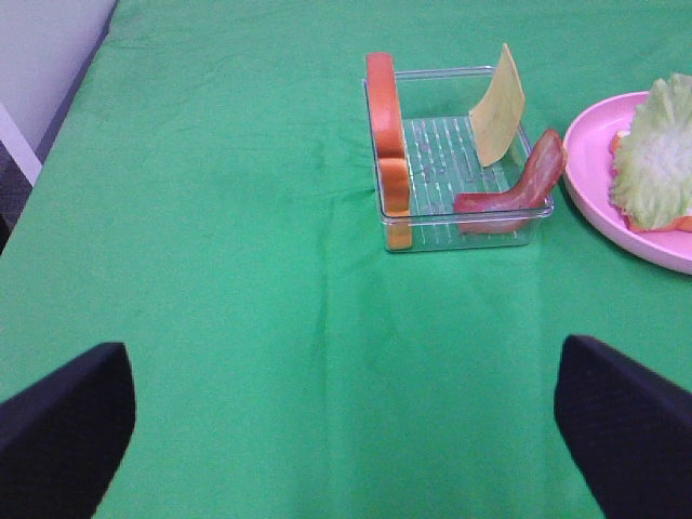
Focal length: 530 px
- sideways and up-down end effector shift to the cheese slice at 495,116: Right by 14.6 centimeters; up by 0.0 centimeters
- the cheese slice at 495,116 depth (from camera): 49.5 centimeters
